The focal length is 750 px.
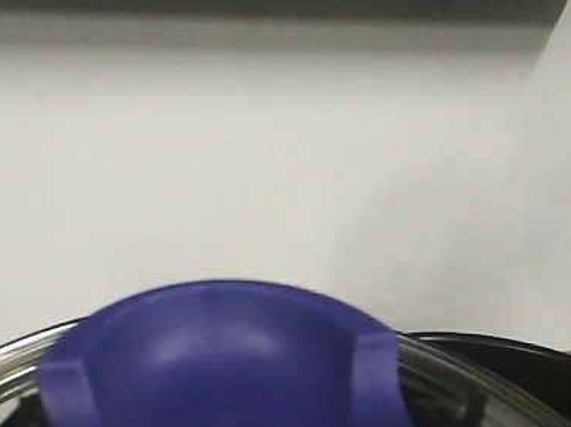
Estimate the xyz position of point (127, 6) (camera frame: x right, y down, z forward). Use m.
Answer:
(-0.094, -0.123, 0.449)

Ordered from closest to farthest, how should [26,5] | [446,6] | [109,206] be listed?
[26,5] → [109,206] → [446,6]

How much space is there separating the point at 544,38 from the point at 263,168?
22.3 centimetres

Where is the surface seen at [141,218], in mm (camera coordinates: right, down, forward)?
(-95, 3, 491)

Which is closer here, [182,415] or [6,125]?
[182,415]

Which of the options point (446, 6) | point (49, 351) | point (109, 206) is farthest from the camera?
point (446, 6)

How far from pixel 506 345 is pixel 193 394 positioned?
0.934ft

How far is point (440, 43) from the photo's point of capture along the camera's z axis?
527 millimetres

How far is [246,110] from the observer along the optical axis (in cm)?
49.3

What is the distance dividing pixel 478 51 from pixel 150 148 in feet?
0.784

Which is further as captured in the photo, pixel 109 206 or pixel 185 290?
pixel 109 206

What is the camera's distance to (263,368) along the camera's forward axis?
12.2 cm

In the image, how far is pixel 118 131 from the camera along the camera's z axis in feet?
1.537

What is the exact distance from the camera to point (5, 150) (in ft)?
1.470

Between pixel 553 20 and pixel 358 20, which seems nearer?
pixel 358 20

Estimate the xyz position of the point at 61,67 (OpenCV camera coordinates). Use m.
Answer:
(-0.133, -0.087, 0.445)

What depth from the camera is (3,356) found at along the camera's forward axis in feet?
0.556

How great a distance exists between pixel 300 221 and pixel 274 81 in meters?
0.101

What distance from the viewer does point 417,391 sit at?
0.107 meters

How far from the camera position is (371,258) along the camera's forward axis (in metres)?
0.560

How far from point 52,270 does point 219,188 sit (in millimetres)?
122

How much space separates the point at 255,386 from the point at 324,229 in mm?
421

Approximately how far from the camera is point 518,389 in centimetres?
17.9
